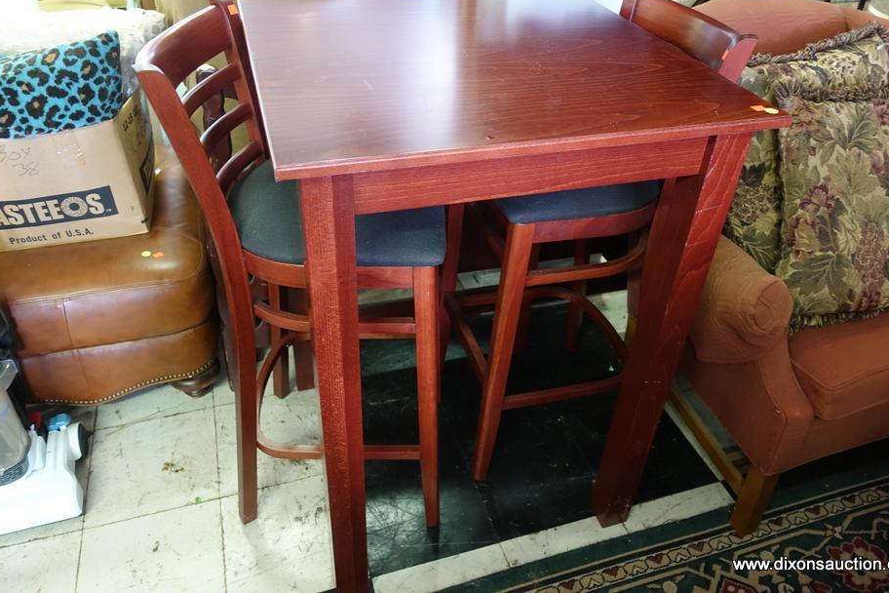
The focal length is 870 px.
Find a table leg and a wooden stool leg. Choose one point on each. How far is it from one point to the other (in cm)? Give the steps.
Table leg: pixel (666, 316), depth ≈ 159.0 cm
Wooden stool leg: pixel (428, 384), depth ≈ 163.5 cm
Gap in the image plane ≈ 45.8 cm
Depth gap = 163.5 - 159.0 = 4.5 cm
Total distance = √(gap in the image plane² + depth gap²) = √(45.8² + 4.5²) = 46.0 cm
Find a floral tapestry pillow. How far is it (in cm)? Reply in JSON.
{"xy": [763, 151], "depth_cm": 186.1}
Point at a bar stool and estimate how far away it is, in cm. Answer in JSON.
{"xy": [279, 243], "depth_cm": 152.4}
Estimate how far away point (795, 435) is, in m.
1.733
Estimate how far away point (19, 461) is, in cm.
182.7
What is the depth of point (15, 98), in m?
1.679
